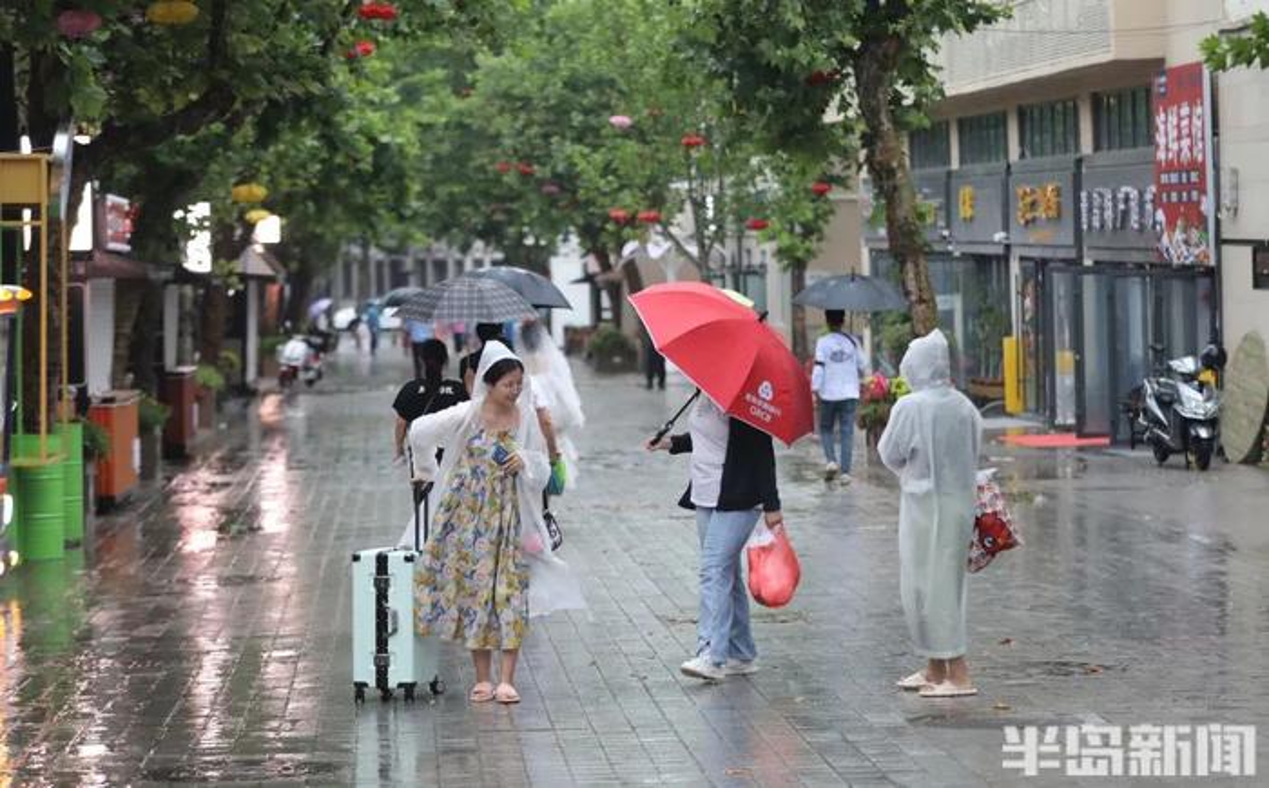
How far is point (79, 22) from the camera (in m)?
16.062
